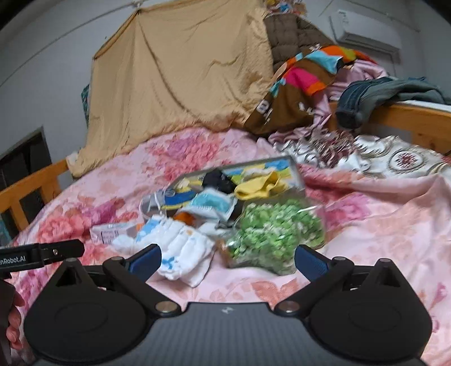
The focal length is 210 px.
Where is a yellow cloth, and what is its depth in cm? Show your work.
Pixel: (262, 187)
Edge pixels: (236, 196), (283, 180)
Span in pixels = sqrt((283 - 236)^2 + (196 - 180)^2) = 50 px
Physical span: about 8.6 cm
Distance = focal length * physical span / span in pixels = 210 * 8.6 / 50 = 36.1 cm
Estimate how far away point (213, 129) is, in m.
0.912
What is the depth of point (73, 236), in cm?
36.9
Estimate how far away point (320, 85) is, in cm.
60.0
